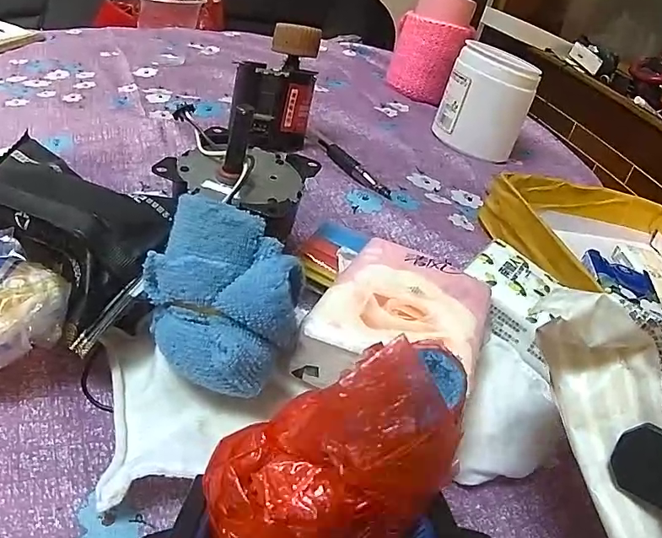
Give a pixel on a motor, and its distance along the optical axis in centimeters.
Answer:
(234, 165), 20.9 centimeters

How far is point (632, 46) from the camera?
1.173 meters

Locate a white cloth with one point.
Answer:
(166,427)

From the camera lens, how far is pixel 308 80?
1.169ft

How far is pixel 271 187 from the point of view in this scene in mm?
220

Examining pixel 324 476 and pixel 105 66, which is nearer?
pixel 324 476

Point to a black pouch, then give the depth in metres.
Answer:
[48,224], 0.174 metres

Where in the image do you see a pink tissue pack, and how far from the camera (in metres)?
(394, 317), 0.166 metres

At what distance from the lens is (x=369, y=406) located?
0.096m

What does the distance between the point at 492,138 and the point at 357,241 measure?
0.933 feet

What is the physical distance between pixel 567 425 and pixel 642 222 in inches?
15.50

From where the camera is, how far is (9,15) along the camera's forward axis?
1095mm

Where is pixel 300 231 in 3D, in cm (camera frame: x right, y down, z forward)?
(-1.7, -2.1, 28.7)

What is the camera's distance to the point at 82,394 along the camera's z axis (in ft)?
0.552

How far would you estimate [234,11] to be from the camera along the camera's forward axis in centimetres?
139.0

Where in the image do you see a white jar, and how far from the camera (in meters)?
(487, 98), 0.460 meters

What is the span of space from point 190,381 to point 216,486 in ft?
0.263

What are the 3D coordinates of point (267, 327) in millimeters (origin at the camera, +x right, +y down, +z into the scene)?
(-18, 17, 147)

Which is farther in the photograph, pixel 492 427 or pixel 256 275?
pixel 492 427

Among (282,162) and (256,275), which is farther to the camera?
(282,162)

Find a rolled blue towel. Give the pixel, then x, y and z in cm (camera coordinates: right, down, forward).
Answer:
(221,300), at (-3.1, 0.9, 14.7)

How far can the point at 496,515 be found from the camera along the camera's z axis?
0.172m

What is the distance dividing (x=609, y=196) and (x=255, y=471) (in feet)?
1.373
